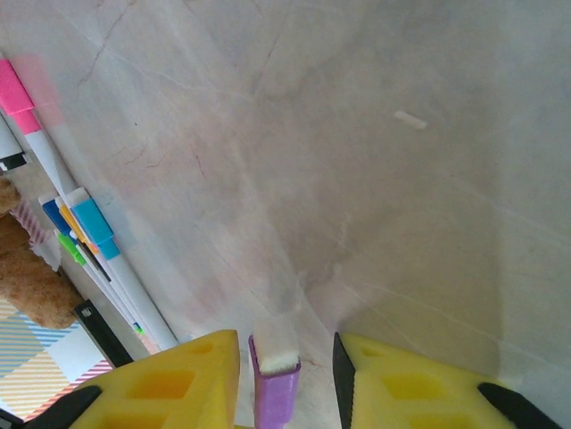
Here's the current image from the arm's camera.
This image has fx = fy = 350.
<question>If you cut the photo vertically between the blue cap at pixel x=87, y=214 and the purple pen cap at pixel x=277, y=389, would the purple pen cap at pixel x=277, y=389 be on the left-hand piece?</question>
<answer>No</answer>
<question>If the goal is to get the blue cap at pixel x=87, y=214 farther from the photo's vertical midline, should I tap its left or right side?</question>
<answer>Right</answer>
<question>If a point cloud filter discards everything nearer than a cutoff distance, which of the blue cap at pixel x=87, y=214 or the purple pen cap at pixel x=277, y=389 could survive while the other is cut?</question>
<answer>The blue cap</answer>
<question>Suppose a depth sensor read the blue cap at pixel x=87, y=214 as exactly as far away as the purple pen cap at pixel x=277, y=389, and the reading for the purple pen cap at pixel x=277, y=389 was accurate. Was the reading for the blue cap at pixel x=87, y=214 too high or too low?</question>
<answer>Too low</answer>
